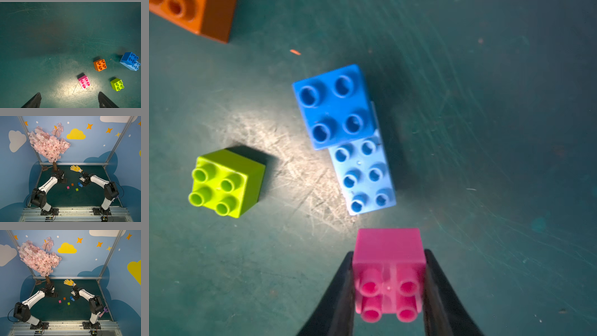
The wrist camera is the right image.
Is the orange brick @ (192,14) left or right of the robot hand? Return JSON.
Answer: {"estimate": "left"}
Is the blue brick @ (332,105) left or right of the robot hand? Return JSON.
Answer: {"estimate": "left"}
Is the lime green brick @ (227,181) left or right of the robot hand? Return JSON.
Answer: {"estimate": "left"}
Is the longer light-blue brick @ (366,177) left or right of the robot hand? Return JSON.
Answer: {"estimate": "left"}
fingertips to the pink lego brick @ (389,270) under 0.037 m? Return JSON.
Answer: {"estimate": true}
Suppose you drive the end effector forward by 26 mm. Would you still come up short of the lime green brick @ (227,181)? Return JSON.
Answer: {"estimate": true}
